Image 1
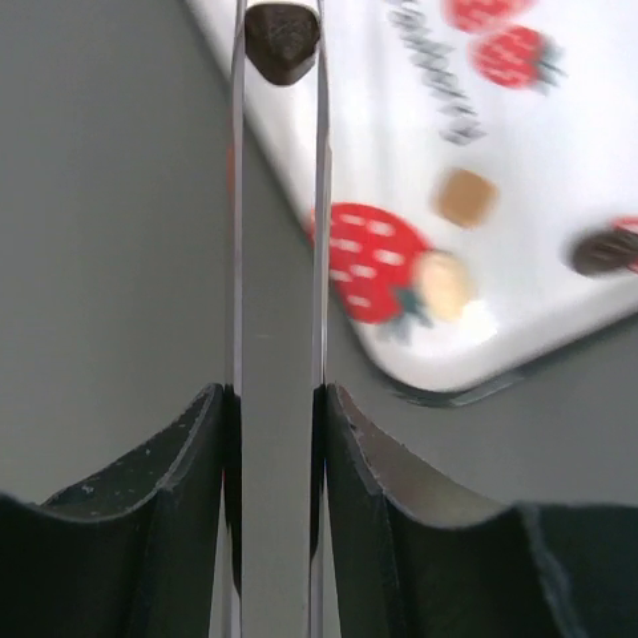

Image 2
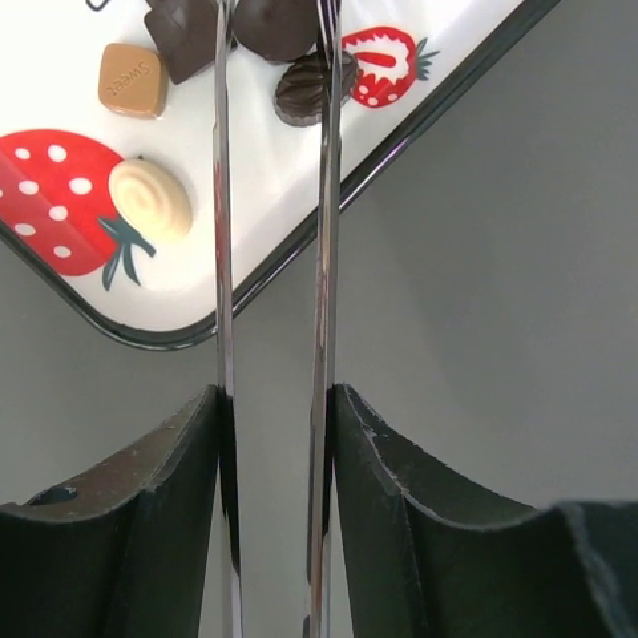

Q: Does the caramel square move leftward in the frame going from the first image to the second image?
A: yes
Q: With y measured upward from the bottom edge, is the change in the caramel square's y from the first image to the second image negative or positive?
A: positive
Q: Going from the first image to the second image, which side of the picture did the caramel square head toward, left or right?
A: left
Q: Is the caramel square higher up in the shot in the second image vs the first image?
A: yes
